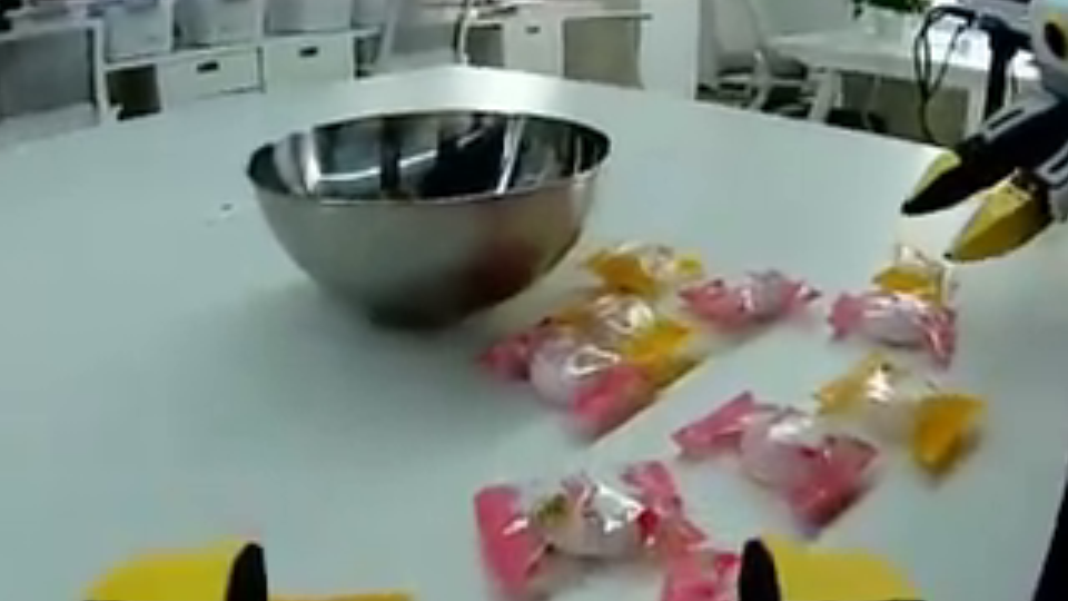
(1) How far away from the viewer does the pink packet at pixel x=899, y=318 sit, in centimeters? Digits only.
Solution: 33.3
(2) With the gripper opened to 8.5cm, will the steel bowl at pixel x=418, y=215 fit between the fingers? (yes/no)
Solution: No
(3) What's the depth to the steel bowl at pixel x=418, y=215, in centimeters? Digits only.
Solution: 29.5
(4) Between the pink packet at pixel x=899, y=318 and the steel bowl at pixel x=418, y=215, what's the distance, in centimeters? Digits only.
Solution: 25.7
